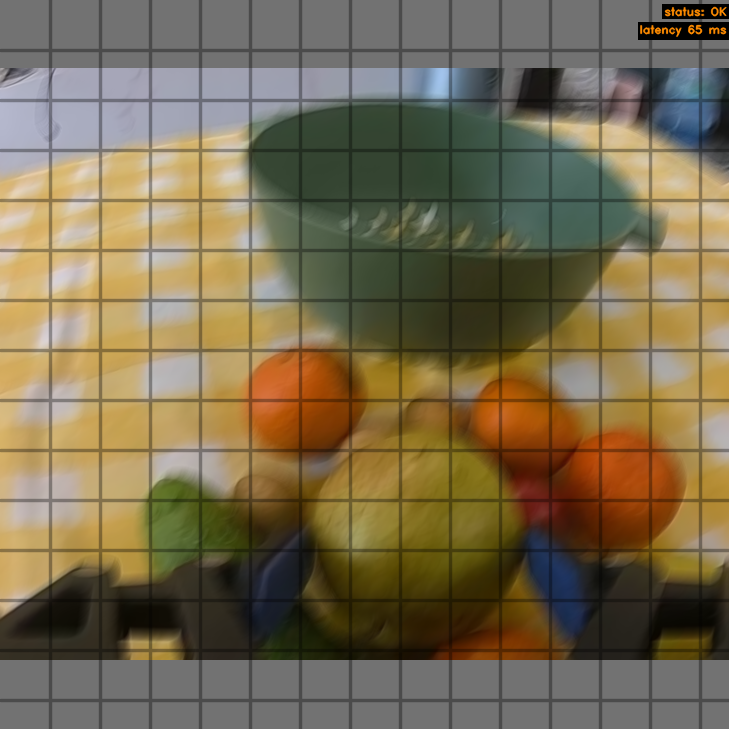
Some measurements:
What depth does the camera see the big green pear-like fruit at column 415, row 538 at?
That's 133 mm.

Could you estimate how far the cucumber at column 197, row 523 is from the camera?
159 mm.

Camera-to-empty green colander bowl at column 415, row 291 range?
210 mm or so.

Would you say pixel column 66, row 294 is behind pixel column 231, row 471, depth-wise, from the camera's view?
yes

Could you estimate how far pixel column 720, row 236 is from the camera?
The camera is 424 mm from pixel column 720, row 236.

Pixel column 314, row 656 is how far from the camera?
Close to 131 mm.

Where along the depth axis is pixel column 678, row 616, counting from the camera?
I'd say 83 mm.

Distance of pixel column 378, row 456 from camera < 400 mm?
yes

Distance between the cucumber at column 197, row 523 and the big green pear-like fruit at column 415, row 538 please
Approximately 68 mm.

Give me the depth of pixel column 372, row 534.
136 mm from the camera.

